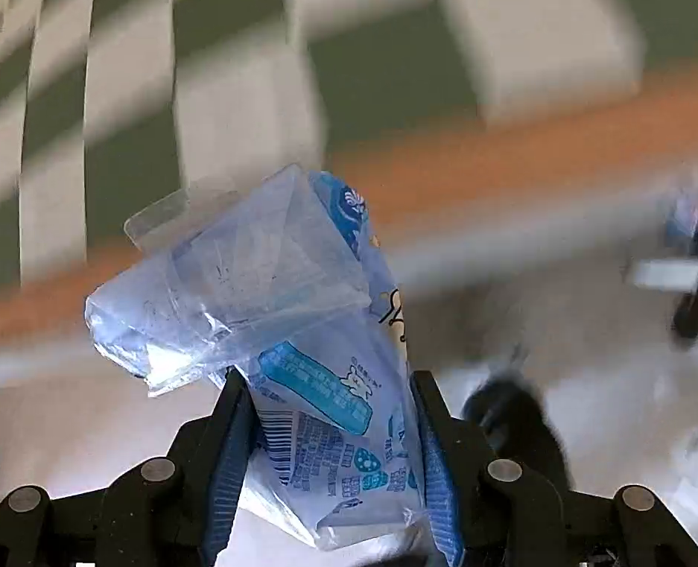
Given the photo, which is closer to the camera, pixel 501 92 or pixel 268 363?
pixel 268 363

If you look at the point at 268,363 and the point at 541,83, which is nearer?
the point at 268,363

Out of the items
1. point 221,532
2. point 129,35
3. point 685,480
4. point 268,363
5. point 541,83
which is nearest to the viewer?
point 221,532

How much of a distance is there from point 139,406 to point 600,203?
115.8cm

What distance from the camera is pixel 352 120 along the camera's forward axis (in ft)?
0.600

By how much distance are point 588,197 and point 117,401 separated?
121.7cm

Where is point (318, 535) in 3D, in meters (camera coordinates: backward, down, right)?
(-0.103, 0.063, -0.007)

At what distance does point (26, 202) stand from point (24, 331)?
0.280ft

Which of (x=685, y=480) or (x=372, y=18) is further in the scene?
(x=685, y=480)

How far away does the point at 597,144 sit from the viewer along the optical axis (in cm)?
15.4

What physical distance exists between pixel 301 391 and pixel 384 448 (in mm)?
24

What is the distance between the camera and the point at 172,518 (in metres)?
0.066

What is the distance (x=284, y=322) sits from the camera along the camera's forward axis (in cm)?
10.1

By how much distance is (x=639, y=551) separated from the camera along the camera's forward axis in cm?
5.3

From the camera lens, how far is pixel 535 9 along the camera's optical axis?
0.162 m

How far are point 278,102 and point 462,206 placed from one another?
0.095 m

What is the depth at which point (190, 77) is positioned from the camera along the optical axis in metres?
0.210

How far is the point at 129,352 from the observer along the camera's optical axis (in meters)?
0.104

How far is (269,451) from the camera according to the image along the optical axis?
0.334 ft

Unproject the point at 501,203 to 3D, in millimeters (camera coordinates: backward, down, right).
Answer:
(-164, -30, 57)

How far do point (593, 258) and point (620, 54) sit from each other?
2.424ft

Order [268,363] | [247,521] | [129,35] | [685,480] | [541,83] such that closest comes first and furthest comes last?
[268,363], [541,83], [129,35], [685,480], [247,521]

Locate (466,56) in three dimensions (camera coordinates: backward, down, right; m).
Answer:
(-0.171, -0.094, 0.050)
